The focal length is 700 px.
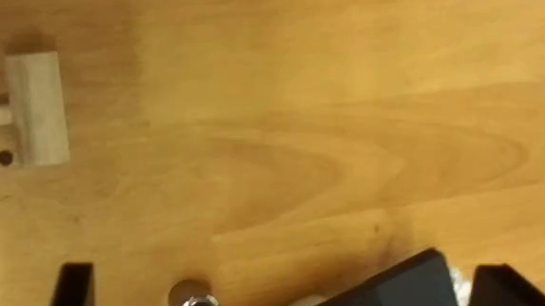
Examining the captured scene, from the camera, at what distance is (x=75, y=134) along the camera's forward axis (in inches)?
15.97

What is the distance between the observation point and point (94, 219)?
1.370ft

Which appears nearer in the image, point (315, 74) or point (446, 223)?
point (315, 74)

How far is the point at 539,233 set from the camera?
1.801 feet

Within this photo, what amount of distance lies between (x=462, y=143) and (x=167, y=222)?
213mm

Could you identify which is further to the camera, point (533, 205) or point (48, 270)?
point (533, 205)

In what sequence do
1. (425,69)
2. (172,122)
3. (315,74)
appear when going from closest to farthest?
(172,122), (315,74), (425,69)

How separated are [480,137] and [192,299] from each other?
9.12 inches

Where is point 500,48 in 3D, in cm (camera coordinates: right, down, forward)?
(14.9, -6.8, 50.8)

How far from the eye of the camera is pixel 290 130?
1.505ft

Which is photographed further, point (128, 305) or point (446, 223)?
point (446, 223)

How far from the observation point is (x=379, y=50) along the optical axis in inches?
18.66

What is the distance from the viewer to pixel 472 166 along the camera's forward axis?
51.6cm

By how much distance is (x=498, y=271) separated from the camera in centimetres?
15.9

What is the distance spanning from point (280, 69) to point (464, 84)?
133 mm

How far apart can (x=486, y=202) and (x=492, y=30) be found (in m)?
0.119

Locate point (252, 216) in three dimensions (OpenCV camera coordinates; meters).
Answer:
(-0.014, 0.041, 0.458)

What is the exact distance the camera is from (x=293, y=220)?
47.0 centimetres

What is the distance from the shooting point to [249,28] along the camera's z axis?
1.436 feet

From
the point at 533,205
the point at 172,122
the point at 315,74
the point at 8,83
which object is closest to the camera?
the point at 8,83

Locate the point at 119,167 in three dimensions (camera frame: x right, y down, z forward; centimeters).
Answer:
(-9.4, 0.9, 41.9)

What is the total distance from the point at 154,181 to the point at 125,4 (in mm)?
107

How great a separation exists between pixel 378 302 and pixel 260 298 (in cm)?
7.9
